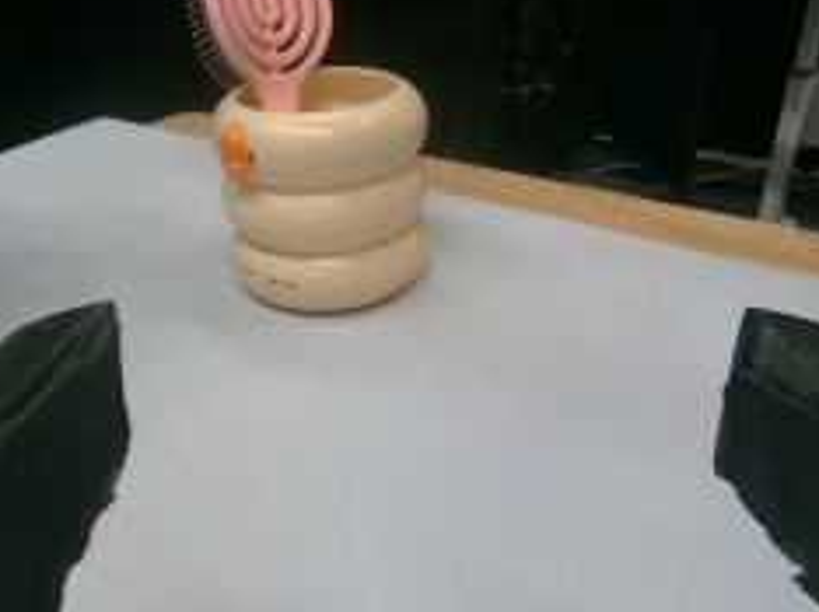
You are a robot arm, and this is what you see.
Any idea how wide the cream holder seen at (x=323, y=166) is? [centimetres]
Somewhere near 9.5 centimetres.
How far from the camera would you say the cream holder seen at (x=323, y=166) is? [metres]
I'd say 0.331 metres.
